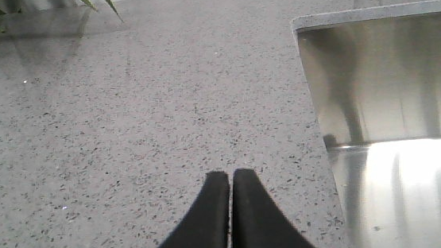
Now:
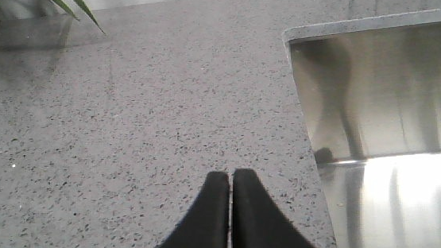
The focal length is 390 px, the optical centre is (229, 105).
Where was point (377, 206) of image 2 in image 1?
[378, 187]
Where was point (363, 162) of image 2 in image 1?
[367, 147]
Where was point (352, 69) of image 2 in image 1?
[357, 57]
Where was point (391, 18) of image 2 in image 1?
[394, 8]
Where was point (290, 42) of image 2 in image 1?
[298, 30]
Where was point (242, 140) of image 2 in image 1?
[254, 113]
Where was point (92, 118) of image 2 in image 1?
[116, 95]
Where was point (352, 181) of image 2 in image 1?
[355, 164]
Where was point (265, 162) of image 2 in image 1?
[275, 130]
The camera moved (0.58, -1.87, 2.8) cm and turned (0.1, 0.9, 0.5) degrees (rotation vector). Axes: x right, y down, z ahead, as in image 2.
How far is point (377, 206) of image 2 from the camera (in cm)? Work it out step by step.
Same point in image 1: (378, 187)
Lens distortion: small
Corrected for the turn = (378, 187) rotated by (-0.1, -0.9, -0.5) degrees = (372, 186)
Disparity in y = 186 − 206 = -20 px
Pixels from centre = 186 − 105 = 81 px
Depth = (focal length × move down − pixels from centre × move ahead) ÷ disparity = (390 × (-1.87) − 81 × 2.8) ÷ (-20) = (-729.3 − 226.8) ÷ (-20) = -956.1 ÷ (-20) = 47.8 cm
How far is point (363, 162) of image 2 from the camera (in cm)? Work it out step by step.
Same point in image 1: (367, 147)
Lens distortion: small
Corrected for the turn = (367, 147) rotated by (-0.1, -0.9, -0.5) degrees = (361, 146)
Disparity in y = 146 − 162 = -16 px
Pixels from centre = 146 − 105 = 41 px
Depth = (focal length × move down − pixels from centre × move ahead) ÷ disparity = (390 × (-1.87) − 41 × 2.8) ÷ (-16) = (-729.3 − 114.8) ÷ (-16) = -844.1 ÷ (-16) = 52.8 cm
